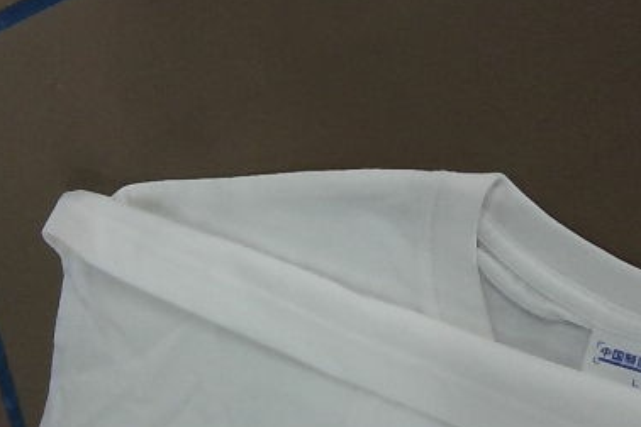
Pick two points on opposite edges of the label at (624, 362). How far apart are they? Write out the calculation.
Real span ≈ 1.8 cm
Opposite edges: (618, 381), (632, 339)
Span in pixels = sqrt((632 - 618)^2 + (381 - 339)^2) = 44 px
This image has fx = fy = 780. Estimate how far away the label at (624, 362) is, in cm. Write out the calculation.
Depth = focal length * real span / span in pixels = 780 * 1.8 / 44 = 31.9 cm
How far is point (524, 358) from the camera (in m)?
0.32
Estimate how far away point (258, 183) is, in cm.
35.3
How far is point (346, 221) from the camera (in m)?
0.34
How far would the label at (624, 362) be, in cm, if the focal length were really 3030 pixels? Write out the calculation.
Depth = focal length * real span / span in pixels = 3030 * 1.8 / 44 = 124.0 cm
